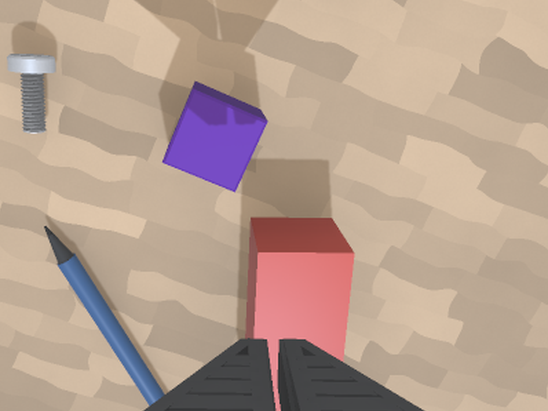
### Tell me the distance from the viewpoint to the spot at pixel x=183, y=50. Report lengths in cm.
17.1 cm

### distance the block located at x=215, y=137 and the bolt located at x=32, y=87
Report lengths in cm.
6.5 cm

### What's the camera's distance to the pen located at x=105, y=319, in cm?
19.5 cm

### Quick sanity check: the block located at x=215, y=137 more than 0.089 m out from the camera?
Yep

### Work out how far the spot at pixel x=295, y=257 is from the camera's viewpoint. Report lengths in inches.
6.6 in

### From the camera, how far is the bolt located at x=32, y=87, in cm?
15.8 cm

